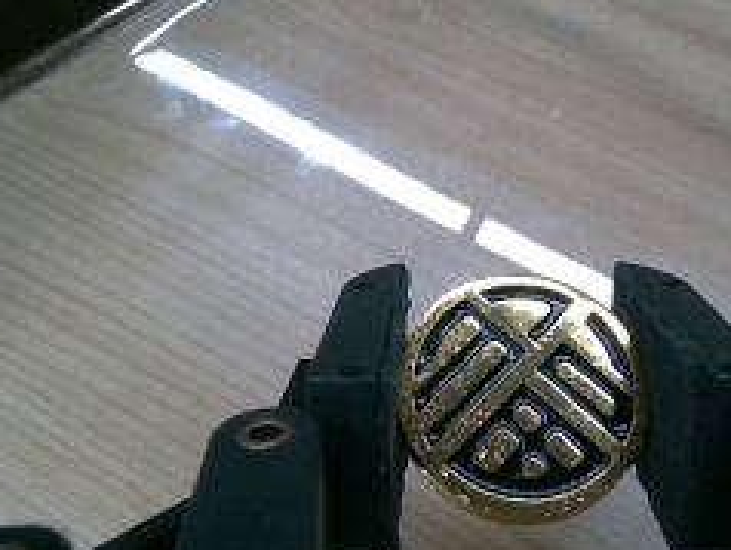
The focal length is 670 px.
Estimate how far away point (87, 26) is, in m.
0.188
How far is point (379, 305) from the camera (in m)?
0.090
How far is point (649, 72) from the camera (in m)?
0.190
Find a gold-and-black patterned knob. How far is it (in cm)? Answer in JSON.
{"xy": [520, 400], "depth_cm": 8.7}
